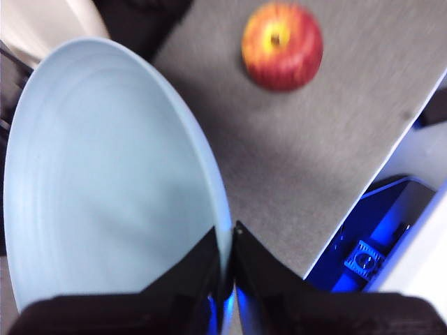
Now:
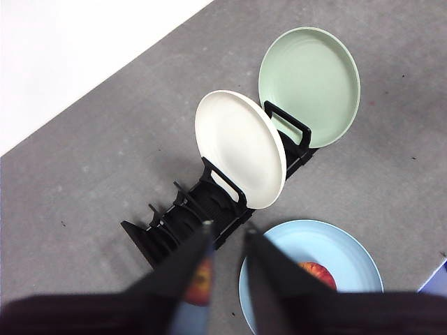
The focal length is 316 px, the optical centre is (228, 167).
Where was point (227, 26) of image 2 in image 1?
out of view
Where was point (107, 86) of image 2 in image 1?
out of view
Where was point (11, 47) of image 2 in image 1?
out of view
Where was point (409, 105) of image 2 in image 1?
out of view
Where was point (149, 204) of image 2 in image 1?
out of view
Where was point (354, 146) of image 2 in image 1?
out of view
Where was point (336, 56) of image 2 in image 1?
out of view
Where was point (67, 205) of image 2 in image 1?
out of view
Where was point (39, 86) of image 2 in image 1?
out of view
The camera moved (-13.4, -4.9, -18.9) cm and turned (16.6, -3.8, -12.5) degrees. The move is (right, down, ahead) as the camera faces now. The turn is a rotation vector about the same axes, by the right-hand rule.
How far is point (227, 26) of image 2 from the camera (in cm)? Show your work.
Same point in image 1: out of view, so can't triangulate
Depth ≈ 81.2 cm
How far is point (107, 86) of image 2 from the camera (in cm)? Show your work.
Same point in image 1: out of view, so can't triangulate
Depth ≈ 79.7 cm
